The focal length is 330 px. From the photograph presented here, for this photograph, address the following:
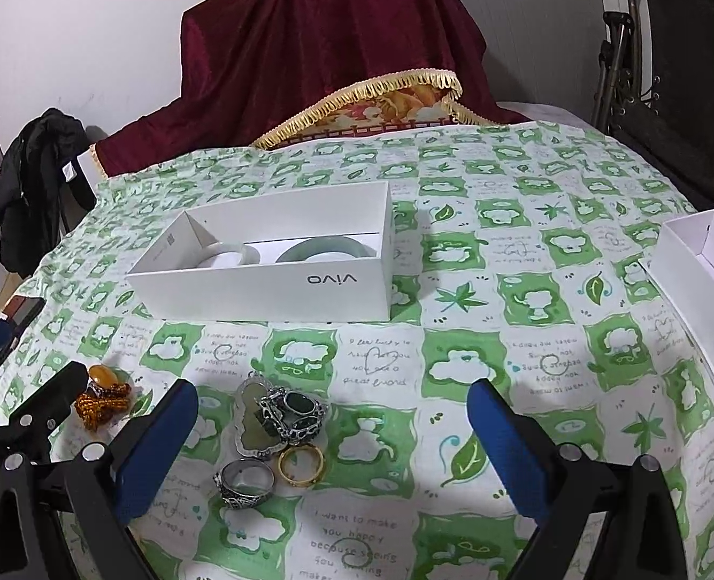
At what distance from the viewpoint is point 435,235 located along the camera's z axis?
0.24m

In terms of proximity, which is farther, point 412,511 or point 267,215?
point 267,215

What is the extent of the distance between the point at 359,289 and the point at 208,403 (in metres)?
0.10

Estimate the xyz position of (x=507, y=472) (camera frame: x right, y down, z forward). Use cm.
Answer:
(4.5, 5.2, 7.8)

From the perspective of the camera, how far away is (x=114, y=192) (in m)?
0.52

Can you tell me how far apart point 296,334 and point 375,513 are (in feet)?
0.37

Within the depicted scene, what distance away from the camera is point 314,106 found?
44.3cm

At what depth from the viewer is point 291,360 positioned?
17.9cm

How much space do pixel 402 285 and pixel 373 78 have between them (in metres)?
0.34

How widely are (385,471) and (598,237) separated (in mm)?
230

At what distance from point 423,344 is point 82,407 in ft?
0.71

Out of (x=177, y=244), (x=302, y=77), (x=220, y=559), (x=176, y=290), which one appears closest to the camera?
(x=220, y=559)

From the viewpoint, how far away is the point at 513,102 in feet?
1.92

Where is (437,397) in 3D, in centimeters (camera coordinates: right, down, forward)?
(3.9, 5.1, 14.8)

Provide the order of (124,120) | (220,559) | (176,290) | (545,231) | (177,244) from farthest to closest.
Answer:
(124,120) > (177,244) > (545,231) > (176,290) > (220,559)

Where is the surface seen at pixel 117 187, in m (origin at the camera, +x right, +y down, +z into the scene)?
(-0.484, -0.213, 0.518)

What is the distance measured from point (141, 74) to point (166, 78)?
0.317ft

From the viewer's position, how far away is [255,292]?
0.19 meters

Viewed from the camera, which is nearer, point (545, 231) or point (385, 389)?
point (385, 389)

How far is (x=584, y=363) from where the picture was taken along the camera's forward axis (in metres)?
0.14

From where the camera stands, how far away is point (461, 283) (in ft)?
0.66

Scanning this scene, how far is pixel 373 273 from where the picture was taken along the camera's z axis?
167mm
